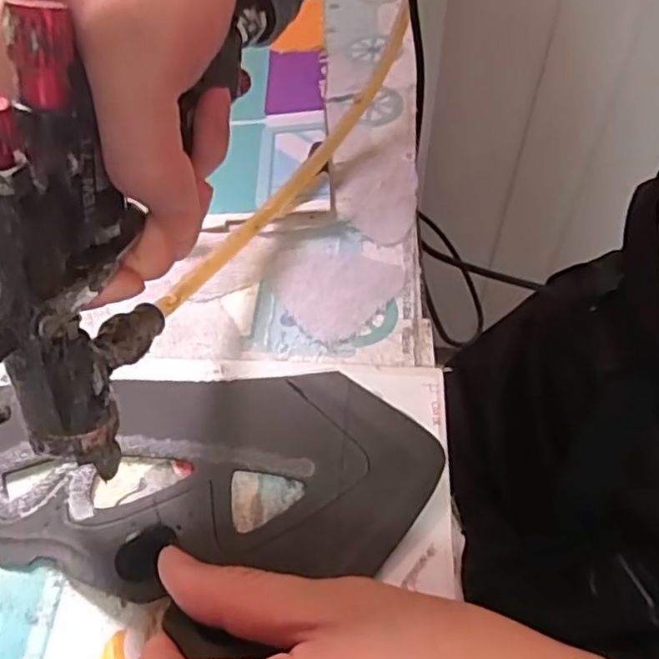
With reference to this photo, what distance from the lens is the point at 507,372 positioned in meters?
0.53

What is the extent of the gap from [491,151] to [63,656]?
2.751 ft

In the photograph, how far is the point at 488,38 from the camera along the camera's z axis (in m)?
0.81

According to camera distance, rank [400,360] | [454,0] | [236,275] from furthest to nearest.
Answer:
[454,0] > [236,275] > [400,360]

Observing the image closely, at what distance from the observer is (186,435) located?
10.48 inches

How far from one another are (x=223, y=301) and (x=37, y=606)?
0.15m

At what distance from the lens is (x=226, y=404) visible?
27.5cm

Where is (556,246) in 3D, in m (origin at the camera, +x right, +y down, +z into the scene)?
(0.332, -0.118, 0.967)

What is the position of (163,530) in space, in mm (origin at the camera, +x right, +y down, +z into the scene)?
(-62, 76, 238)

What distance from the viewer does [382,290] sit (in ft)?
1.04

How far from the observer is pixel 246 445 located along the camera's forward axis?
263 mm

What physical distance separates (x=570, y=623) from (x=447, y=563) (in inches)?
8.94

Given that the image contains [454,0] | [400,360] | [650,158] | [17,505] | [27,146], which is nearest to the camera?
[27,146]

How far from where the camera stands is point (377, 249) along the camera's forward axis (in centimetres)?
33.7

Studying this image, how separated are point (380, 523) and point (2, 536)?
0.470 ft

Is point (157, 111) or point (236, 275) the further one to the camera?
point (236, 275)

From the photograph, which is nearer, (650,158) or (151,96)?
(151,96)

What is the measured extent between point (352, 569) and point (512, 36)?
0.75 meters

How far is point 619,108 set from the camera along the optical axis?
2.807ft

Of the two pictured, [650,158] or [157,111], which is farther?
[650,158]

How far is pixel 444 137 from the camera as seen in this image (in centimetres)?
89.5

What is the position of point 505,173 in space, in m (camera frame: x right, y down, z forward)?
(0.244, -0.213, 0.926)

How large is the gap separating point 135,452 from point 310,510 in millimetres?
77
